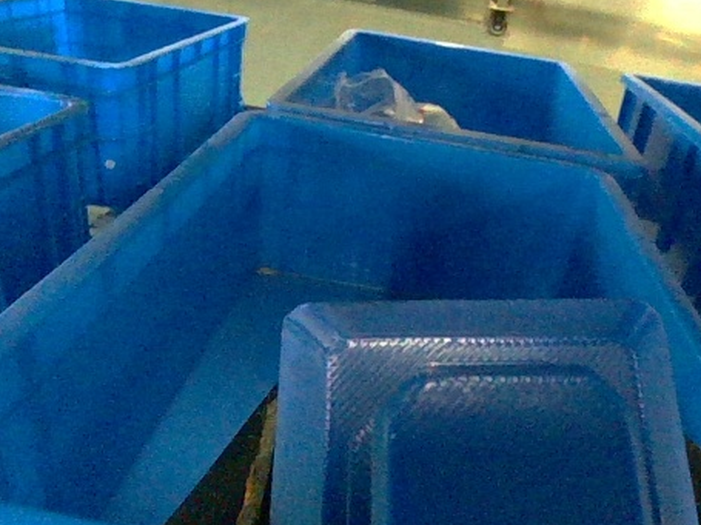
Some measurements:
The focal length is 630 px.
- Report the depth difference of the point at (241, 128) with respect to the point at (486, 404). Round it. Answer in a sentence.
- Along the optical axis, the point at (241, 128) is offset behind the point at (486, 404) by 45 cm.
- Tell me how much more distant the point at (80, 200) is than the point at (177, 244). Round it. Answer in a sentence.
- The difference in camera distance, the point at (80, 200) minus the point at (177, 244), is 15 cm.
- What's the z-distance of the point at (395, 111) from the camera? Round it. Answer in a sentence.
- The distance from the camera to the point at (395, 111) comes out to 75 cm.
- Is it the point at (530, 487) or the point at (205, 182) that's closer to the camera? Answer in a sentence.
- Between the point at (530, 487) and the point at (205, 182), the one closer to the camera is the point at (530, 487).
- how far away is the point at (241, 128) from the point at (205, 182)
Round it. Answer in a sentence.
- Going straight from the point at (205, 182) to the point at (241, 128) covers 9 cm.
